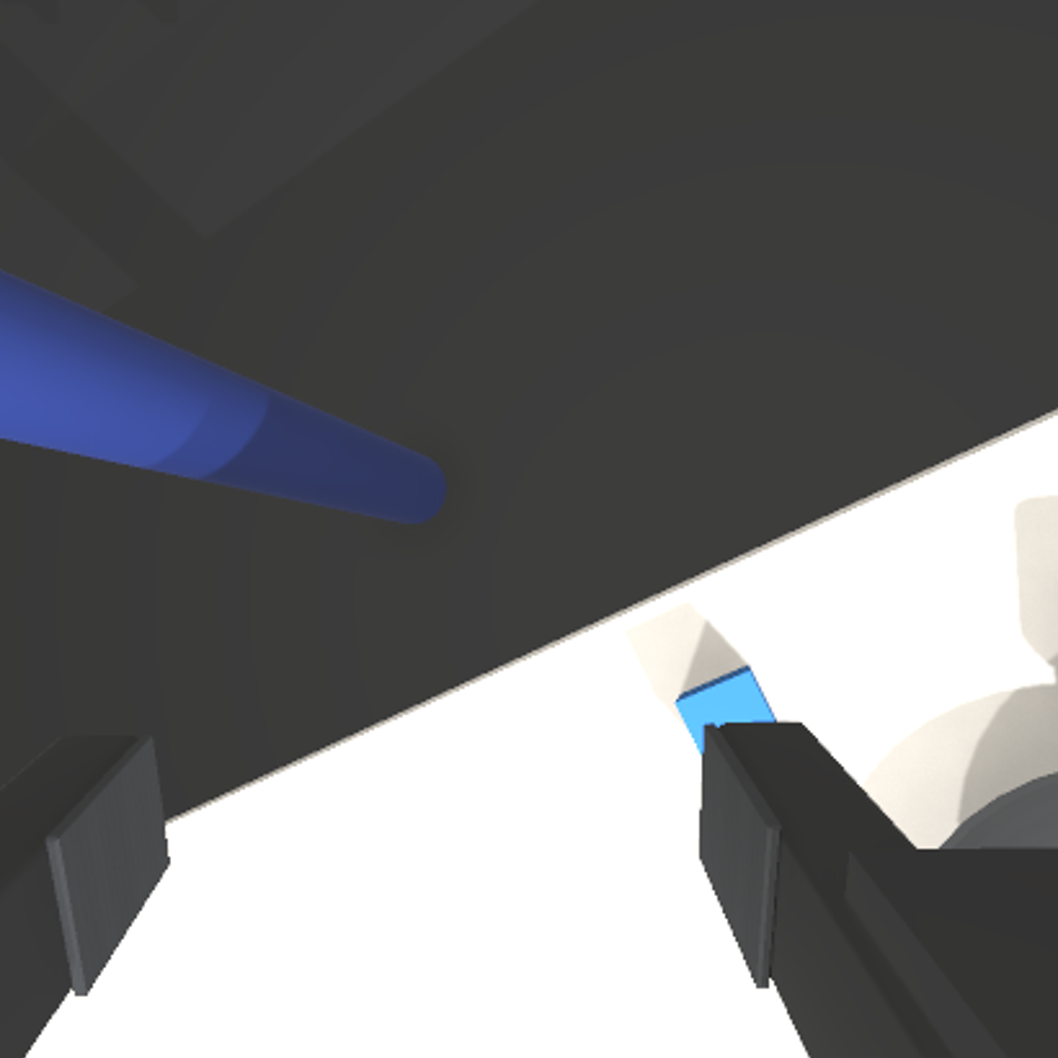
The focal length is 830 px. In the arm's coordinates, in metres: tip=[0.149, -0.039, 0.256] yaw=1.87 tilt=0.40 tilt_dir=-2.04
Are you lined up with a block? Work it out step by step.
Block: pixel (723, 703)
Where the gripper would land: (621, 671)
Gap right in the image: about 0.039 m
Gap up in the image: about -0.009 m
Image right, in the arm's axes = (cos(yaw), sin(yaw)) = (cos(1.87), sin(1.87)) = (-0.295, 0.956)
Image up, in the arm's axes = (-sin(yaw), cos(yaw)) = (-0.956, -0.295)
Move = gap right * image right + gap up * image up = 0.039 * (-0.295, 0.956) + (-0.009) * (-0.956, -0.295) = (-0.003, 0.040) m
New position = tip + move = (0.149, -0.039) + (-0.003, 0.040) = (0.146, 0.001) m
Length of the move = sqrt((-0.003)^2 + 0.040^2) = 0.040 m
Lined up (within 0.02 m)? 0.040 >= 0.02, so no
